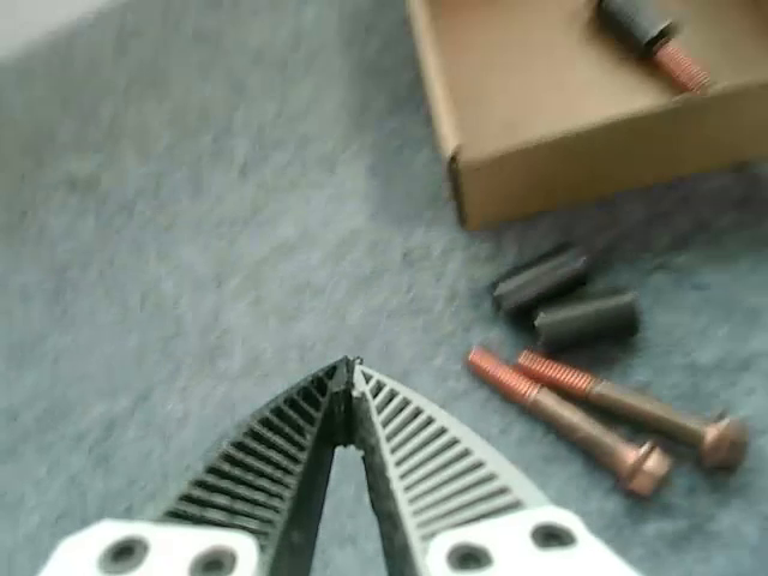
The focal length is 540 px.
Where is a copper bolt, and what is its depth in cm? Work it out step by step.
Pixel: (641, 467)
Edges: (493, 354), (659, 481)
Size in the image = sqrt((659 - 493)**2 + (481 - 354)**2) = 209 px
Real size ~ 6.8 cm
Depth = focal length * real size / size in the image = 540 * 6.8 / 209 = 17.6 cm
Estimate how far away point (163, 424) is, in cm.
23.1
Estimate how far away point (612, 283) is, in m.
0.208
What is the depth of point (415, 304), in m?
0.226
